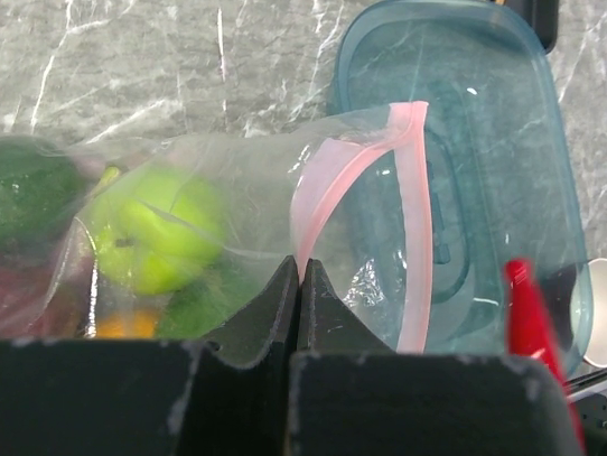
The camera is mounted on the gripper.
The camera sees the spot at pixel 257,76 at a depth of 0.370m.
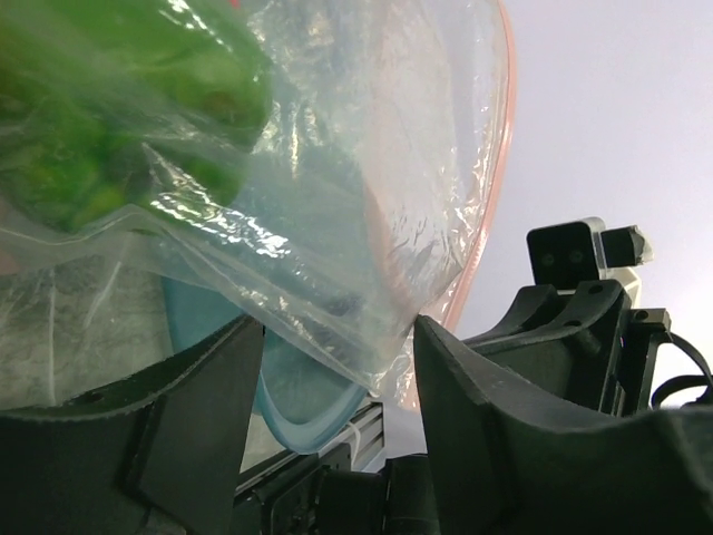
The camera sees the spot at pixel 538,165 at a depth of 0.672m.
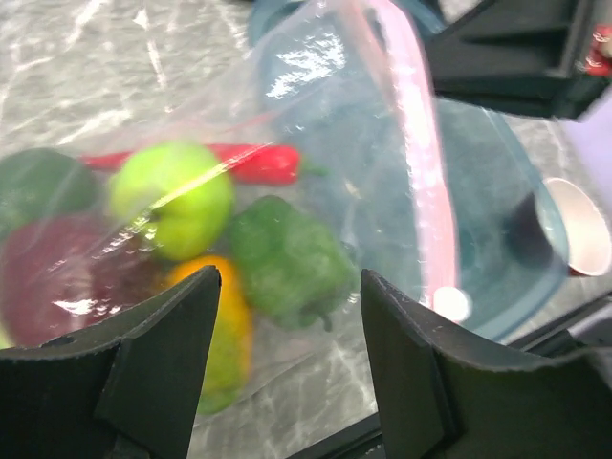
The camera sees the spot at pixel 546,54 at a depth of 0.166m.
